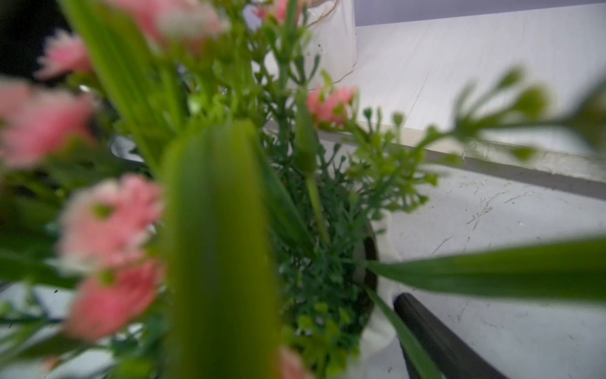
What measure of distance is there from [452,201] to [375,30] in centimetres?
23.2

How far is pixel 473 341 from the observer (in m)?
0.127

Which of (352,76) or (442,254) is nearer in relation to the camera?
(442,254)

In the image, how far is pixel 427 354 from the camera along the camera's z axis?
0.251 ft

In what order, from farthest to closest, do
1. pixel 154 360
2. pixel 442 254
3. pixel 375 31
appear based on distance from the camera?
1. pixel 375 31
2. pixel 442 254
3. pixel 154 360

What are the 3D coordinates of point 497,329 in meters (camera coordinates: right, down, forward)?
(0.119, 0.081, 0.127)

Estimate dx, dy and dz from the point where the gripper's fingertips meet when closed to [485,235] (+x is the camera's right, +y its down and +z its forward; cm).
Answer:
(14.0, -1.5, 6.5)

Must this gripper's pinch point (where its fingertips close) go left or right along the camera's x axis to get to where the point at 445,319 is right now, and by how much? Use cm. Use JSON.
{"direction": "right", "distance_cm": 9.4}

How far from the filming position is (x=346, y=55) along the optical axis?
21.9 centimetres

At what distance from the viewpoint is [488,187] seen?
0.597 feet

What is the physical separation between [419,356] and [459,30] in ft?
0.945

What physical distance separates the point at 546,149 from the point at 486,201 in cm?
6.6

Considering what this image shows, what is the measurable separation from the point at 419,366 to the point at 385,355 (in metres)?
0.065

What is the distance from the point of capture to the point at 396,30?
0.268 metres

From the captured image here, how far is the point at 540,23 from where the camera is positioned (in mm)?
195

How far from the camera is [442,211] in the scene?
18.0 centimetres

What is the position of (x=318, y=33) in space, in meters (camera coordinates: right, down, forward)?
(0.018, -0.128, 0.192)

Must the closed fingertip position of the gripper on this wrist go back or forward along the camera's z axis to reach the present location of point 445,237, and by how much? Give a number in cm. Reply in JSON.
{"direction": "forward", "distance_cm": 7.1}

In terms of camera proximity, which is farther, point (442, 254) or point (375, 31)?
point (375, 31)

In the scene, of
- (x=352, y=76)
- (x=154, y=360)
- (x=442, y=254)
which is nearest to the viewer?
(x=154, y=360)

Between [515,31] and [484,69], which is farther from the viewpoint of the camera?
[515,31]

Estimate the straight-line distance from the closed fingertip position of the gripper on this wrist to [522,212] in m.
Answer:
0.187

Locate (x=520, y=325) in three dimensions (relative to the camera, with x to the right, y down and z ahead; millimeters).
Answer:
(131, 77, 126)

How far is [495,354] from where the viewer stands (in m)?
0.121

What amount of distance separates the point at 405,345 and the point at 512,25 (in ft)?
0.945

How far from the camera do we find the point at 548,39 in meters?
0.178

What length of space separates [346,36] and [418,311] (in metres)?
0.220
